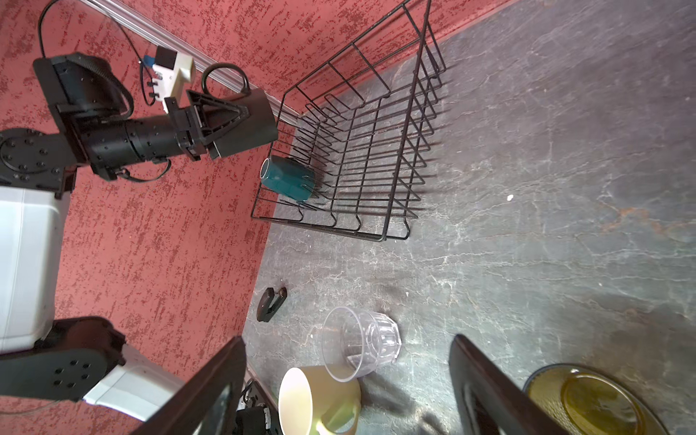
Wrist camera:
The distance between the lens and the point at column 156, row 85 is 35.3 cm.
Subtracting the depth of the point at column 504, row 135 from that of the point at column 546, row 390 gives -11.1 cm.
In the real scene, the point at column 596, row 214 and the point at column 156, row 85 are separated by 56.0 cm, point to point.
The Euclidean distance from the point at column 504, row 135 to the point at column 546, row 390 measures 26.5 cm.
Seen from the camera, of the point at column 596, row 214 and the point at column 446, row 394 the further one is the point at column 446, row 394.
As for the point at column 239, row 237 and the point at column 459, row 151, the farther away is the point at column 239, row 237.
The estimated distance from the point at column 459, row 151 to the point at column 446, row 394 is 30.2 cm.
